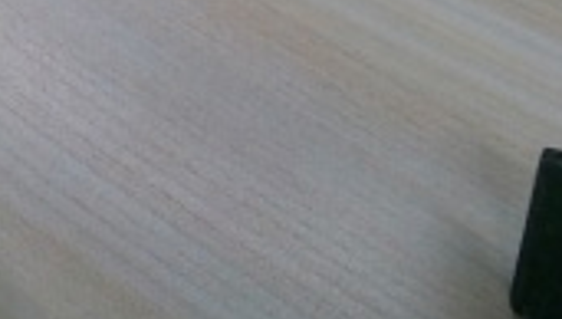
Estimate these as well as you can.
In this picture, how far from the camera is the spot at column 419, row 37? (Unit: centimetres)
about 12.6 cm
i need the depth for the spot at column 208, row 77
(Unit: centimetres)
about 11.5 cm
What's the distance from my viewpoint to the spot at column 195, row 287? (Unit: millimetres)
about 101 mm
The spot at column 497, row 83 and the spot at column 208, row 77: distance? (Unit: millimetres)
about 47 mm
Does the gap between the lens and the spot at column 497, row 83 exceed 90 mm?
yes
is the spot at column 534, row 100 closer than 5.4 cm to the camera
no
